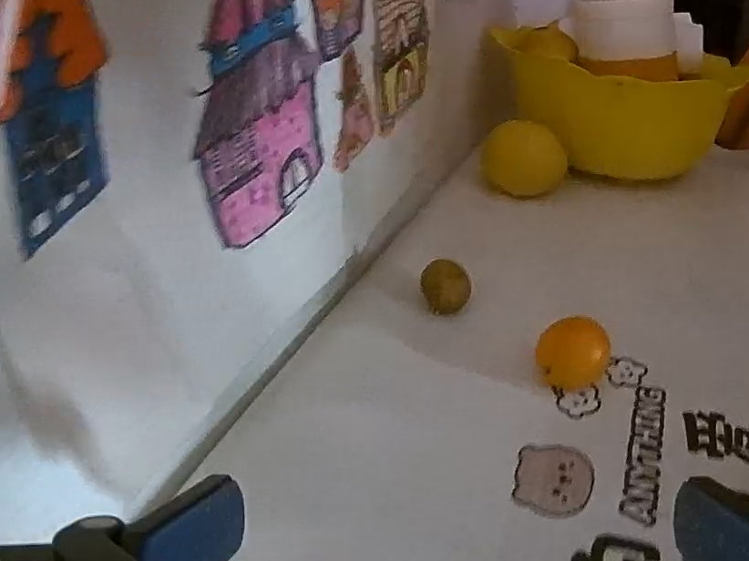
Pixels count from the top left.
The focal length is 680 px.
Input: Set the gripper width for the lemon at 526,161: how wide is it?
Output: 6.2 centimetres
Input: Say the depth of the lemon at 526,161.
Output: The lemon at 526,161 sits about 46.8 centimetres away.
